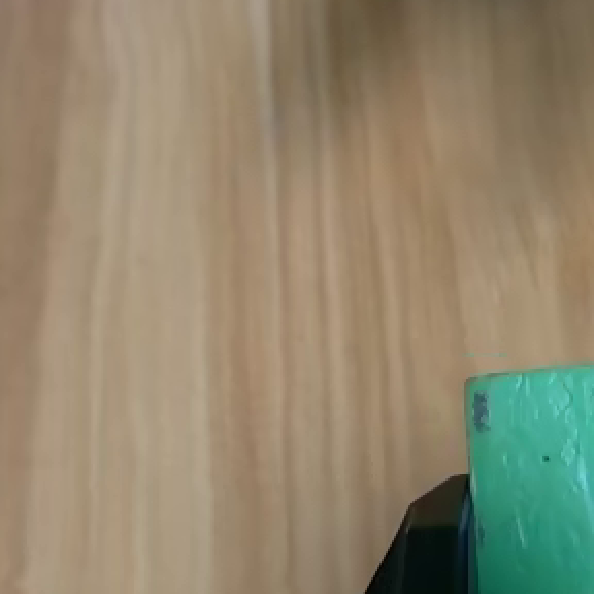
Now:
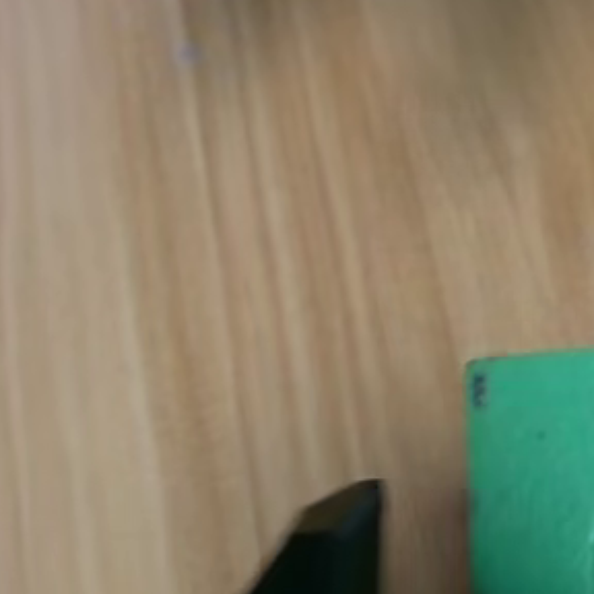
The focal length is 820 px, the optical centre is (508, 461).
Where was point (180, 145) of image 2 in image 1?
[256, 202]
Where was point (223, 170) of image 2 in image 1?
[291, 227]
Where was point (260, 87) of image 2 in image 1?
[329, 159]
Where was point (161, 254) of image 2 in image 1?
[231, 294]
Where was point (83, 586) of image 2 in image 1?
[136, 570]
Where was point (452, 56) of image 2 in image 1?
[495, 148]
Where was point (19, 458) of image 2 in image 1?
[93, 457]
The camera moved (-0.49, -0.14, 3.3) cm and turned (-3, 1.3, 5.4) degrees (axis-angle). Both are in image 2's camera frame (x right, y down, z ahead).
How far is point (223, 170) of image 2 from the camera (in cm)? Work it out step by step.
In image 1: (291, 227)
Lens distortion: small
With the camera's turn undone = (291, 227) rotated by (3, -1.3, -5.4) degrees = (244, 201)
Shift in y = 201 - 170 = 31 px
Pixels from centre = 201 - 461 = -260 px
Depth = (focal length * move down - pixels from centre * move ahead) / shift = (820 * (-0.14) - (-260) * 3.3) / 31 = (-114.8 - (-858)) / 31 = 743.2 / 31 = 24.0 cm
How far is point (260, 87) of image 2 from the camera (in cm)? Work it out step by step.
In image 1: (329, 159)
Lens distortion: small
With the camera's turn undone = (329, 159) rotated by (3, -1.3, -5.4) degrees = (275, 127)
Shift in y = 127 - 87 = 40 px
Pixels from centre = 127 - 461 = -334 px
Depth = (focal length * move down - pixels from centre * move ahead) / shift = (820 * (-0.14) - (-334) * 3.3) / 40 = (-114.8 - (-1102.2)) / 40 = 987.4 / 40 = 24.7 cm
